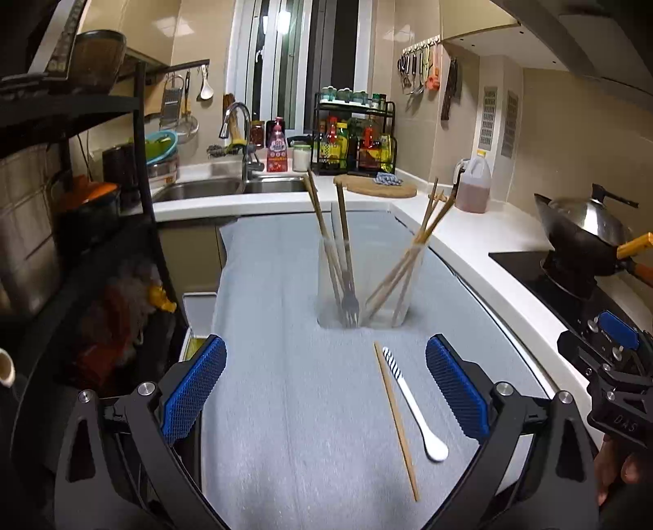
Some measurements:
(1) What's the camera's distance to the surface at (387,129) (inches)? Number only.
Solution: 46.5
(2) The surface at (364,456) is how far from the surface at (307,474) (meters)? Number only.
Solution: 0.065
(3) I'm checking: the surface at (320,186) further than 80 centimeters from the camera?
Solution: Yes.
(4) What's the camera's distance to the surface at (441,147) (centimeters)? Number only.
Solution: 86.9
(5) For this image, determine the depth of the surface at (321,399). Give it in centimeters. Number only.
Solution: 27.6
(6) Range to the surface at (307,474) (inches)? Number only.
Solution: 7.5
